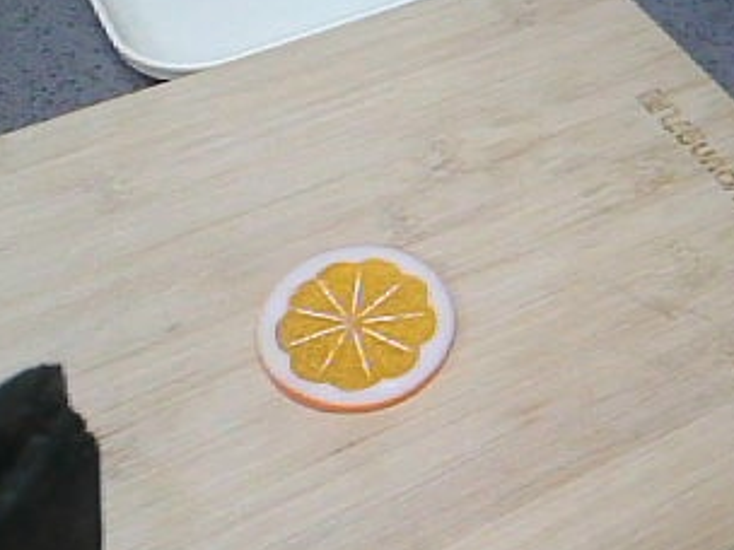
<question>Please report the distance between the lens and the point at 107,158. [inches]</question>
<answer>From the viewpoint of this photo, the point at 107,158 is 15.9 in away.</answer>
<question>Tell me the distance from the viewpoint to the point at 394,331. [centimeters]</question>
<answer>The camera is separated from the point at 394,331 by 34.5 cm.</answer>
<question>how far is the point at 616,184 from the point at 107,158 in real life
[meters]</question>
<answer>The real-world distance between the point at 107,158 and the point at 616,184 is approximately 0.169 m.</answer>
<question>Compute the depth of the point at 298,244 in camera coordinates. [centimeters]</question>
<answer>Measured from the camera, the point at 298,244 is 37.4 cm away.</answer>
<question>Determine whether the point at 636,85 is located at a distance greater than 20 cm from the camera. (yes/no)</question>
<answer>yes</answer>
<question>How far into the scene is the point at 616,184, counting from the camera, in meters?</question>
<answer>The point at 616,184 has a depth from the camera of 0.380 m.</answer>
